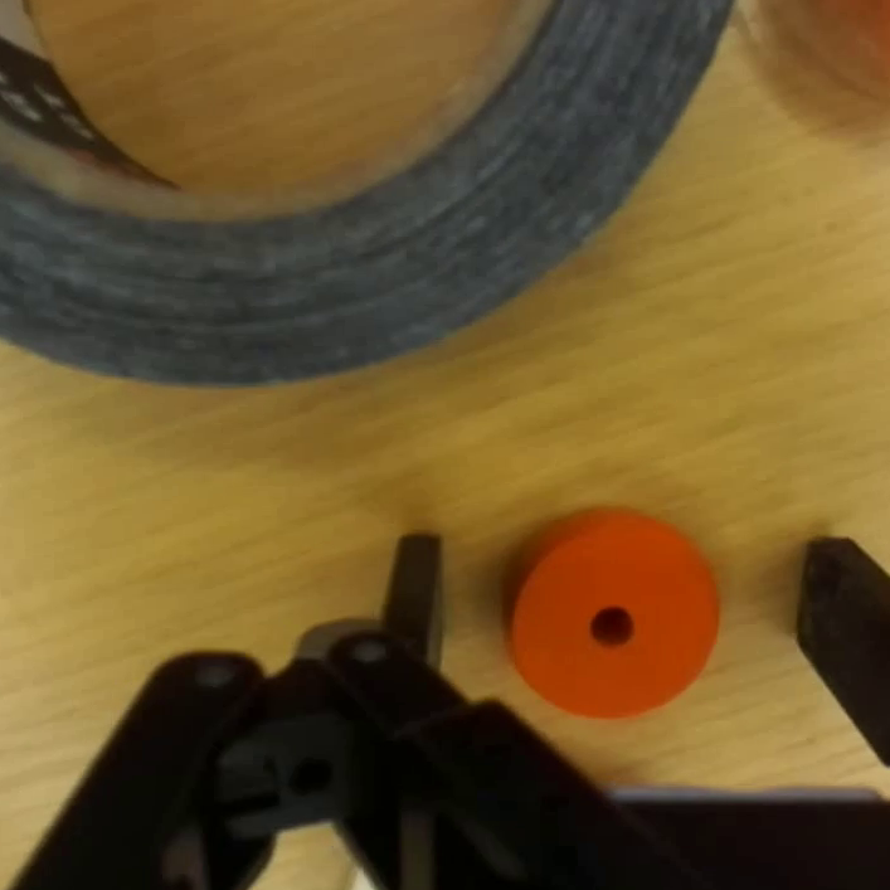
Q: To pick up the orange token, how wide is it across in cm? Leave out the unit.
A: 3.7
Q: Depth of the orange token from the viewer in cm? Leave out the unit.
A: 16.0
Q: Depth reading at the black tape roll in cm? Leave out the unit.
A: 10.7
